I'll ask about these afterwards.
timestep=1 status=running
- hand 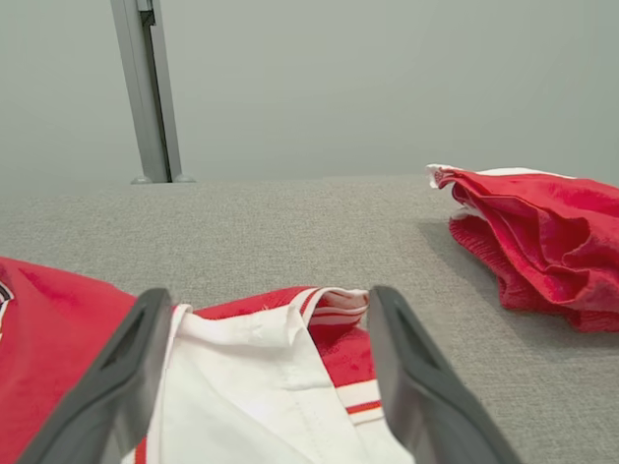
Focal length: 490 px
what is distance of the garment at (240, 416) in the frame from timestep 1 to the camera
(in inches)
6.6 inches.

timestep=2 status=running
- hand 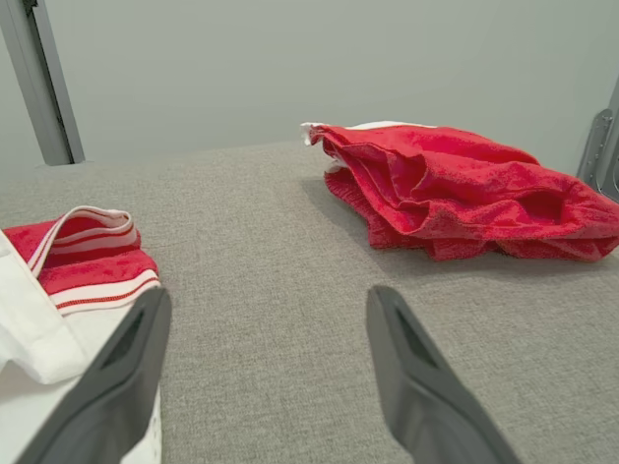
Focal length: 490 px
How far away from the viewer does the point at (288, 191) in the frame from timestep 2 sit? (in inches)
14.9 inches.

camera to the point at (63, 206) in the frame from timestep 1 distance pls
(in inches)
16.0 inches.

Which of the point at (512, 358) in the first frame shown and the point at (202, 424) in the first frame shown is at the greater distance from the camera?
The point at (512, 358) in the first frame shown.

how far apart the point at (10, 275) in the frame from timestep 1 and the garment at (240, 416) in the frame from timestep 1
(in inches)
5.0 inches.

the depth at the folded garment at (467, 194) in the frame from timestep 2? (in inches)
10.9 inches.

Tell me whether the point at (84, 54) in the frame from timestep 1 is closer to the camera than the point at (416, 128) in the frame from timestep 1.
Yes.

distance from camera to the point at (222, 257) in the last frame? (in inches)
11.6 inches.

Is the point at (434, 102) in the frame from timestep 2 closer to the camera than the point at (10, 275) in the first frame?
No.

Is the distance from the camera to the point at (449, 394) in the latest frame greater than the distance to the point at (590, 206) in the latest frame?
No.

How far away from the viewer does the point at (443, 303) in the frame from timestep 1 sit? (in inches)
11.5 inches.

